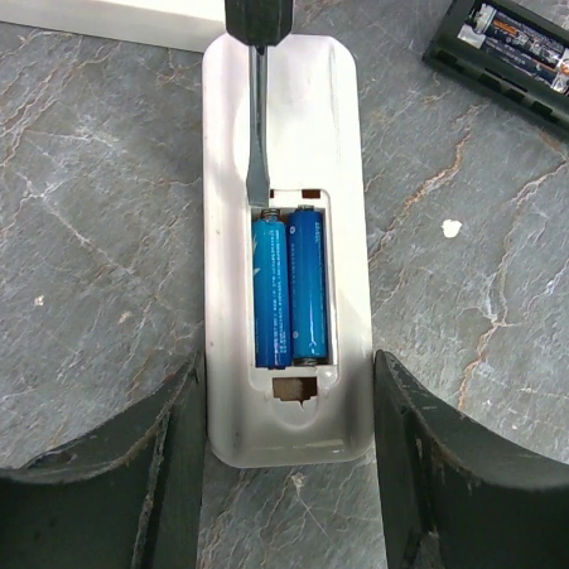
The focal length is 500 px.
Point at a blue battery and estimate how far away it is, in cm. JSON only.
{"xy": [271, 289], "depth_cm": 14.3}
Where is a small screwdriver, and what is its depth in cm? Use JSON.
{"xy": [260, 24], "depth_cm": 9.8}
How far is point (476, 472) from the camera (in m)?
0.06
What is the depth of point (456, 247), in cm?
17.1
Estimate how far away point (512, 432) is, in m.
0.16
